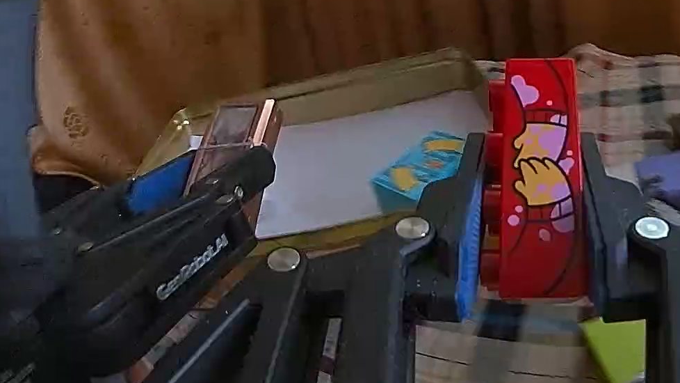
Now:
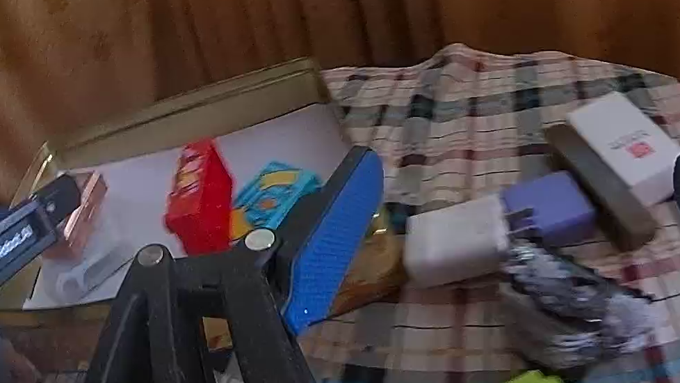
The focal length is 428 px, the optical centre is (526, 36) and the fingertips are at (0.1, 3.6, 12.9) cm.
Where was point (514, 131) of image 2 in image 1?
[640, 120]
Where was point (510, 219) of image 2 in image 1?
[641, 184]
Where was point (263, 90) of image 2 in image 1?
[412, 74]
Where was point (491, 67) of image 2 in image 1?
[618, 66]
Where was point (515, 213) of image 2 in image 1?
[645, 179]
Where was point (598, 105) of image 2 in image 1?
out of view
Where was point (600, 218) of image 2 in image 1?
out of view
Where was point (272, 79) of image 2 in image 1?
[420, 65]
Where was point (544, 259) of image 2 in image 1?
[672, 212]
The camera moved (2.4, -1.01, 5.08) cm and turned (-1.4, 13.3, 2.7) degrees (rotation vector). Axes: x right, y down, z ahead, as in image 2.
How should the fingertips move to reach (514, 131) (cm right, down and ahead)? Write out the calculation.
Same point in image 1: (640, 120)
Lens distortion: too large to triangulate
Depth by eye ~ 28.9 cm
Right of the camera = (x - centre x) * depth / focal length = (514 - 526) * 28.9 / 428 = -0.8 cm
Down from the camera = (y - centre y) * depth / focal length = (131 - 36) * 28.9 / 428 = 6.4 cm
From the fingertips = (right, down, depth) - fingertips = (-0.8, 6.4, 28.9) - (0.1, 3.6, 12.9) = (-0.9, 2.8, 16.0) cm
Is that point where the fingertips would close? no
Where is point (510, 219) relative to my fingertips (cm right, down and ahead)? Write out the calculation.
Same point in image 1: (641, 184)
Lens distortion: small
With the camera's turn undone = (641, 184) rotated by (1.4, -13.3, -2.7) degrees = (545, 164)
Shift in y = 164 - 219 = -55 px
Pixels from centre = 164 - 36 = 128 px
Depth = (focal length * move down - pixels from centre * move ahead) / shift = (428 * (-1.01) - 128 * 5.08) / (-55) = (-432.28 - 650.24) / (-55) = -1082.52 / (-55) = 19.7 cm
Right of the camera ~ -0.8 cm
Down from the camera ~ 9.0 cm
From the fingertips = (right, down, depth) - fingertips = (-0.8, 9.0, 19.7) - (0.1, 3.6, 12.9) = (-0.9, 5.4, 6.8) cm
Is that point where the fingertips would close? no
